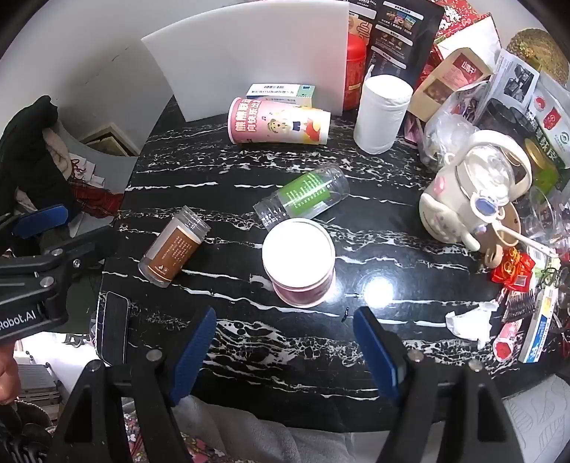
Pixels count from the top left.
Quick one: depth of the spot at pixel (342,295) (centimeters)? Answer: 29.8 centimeters.
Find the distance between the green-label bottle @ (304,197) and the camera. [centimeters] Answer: 29.0 centimeters.
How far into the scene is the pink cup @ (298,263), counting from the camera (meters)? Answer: 0.182 meters.
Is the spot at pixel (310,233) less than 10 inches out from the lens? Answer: Yep.
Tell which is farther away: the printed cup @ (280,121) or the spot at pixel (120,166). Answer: The spot at pixel (120,166).
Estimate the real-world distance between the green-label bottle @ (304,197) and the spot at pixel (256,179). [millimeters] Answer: 120 millimeters.
